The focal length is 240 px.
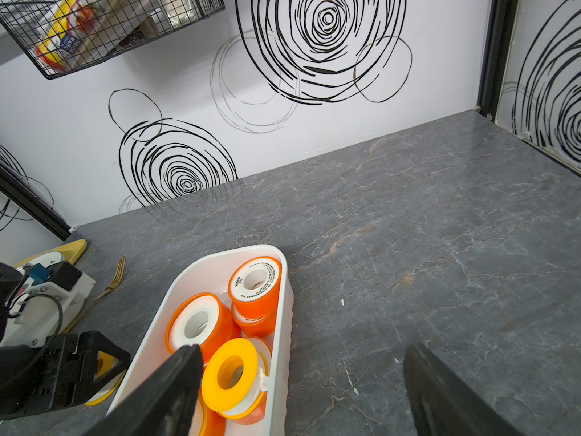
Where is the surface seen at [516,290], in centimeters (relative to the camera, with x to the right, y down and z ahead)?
(23.6, 7.0, 24.2)

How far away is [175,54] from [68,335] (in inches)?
20.06

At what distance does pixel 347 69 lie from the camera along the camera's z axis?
20.43 inches

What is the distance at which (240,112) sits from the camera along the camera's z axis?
1.917ft

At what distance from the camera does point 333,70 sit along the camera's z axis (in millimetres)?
522

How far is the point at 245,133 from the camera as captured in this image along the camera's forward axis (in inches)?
24.01

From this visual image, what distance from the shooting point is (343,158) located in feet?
1.80

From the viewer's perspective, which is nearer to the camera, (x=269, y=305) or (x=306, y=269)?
(x=269, y=305)

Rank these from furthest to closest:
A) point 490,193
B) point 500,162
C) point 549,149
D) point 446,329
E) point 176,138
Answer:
point 176,138
point 549,149
point 500,162
point 490,193
point 446,329

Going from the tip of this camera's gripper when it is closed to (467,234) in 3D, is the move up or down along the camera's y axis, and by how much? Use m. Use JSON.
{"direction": "up", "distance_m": 0.030}

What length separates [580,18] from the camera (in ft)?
1.06

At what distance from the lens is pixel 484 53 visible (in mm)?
477

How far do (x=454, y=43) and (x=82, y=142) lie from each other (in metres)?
0.90

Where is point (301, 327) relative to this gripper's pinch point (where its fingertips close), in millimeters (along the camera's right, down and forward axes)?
(9, 74, 201)

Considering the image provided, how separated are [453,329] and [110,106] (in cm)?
77.6

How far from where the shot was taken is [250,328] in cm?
29.2

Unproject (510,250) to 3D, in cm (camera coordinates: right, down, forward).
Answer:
(25.8, 3.6, 27.3)

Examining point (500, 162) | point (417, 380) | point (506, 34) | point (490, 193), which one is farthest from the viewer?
point (506, 34)

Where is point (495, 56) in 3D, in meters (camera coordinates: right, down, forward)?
(0.409, -0.299, 0.463)

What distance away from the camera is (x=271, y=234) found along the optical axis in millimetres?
442

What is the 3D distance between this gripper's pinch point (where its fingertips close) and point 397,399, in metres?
0.18

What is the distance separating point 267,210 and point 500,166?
1.335 ft

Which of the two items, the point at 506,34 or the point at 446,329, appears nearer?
the point at 446,329

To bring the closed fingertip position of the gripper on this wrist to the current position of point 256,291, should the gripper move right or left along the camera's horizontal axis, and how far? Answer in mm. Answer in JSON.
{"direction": "left", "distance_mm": 44}

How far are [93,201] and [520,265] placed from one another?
97.3 centimetres

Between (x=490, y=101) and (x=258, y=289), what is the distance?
0.61 meters

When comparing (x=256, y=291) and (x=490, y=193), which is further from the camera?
(x=490, y=193)
